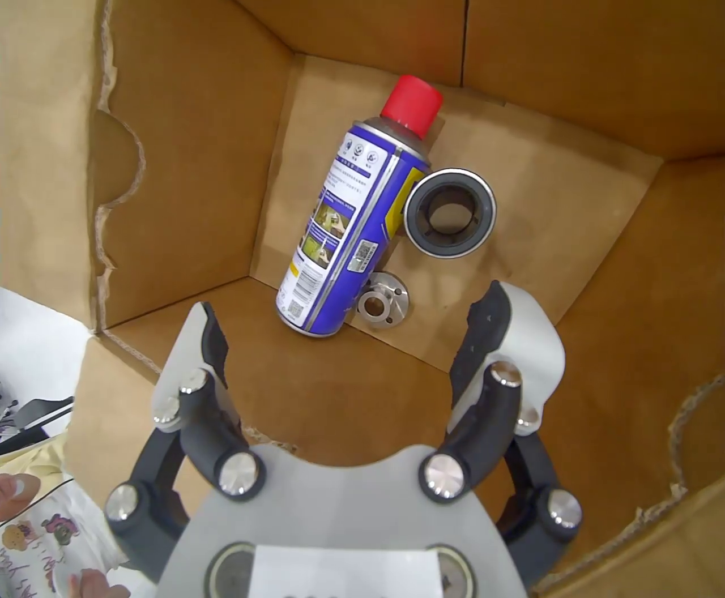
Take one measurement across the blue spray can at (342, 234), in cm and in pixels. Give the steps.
Actual size: about 19.2 cm
Edge pixels: (291, 328), (426, 82)
Size in pixels = sqrt((426 - 291)^2 + (328 - 82)^2) = 281 px
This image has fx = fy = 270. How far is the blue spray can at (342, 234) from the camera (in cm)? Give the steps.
Depth = focal length * actual size / size in pixels = 270 * 19.2 / 281 = 18.4 cm
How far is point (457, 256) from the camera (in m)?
0.160
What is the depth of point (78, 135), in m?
0.124
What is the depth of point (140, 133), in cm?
14.6
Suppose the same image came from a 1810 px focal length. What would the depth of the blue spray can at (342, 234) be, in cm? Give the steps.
Depth = focal length * actual size / size in pixels = 1810 * 19.2 / 281 = 123.7 cm
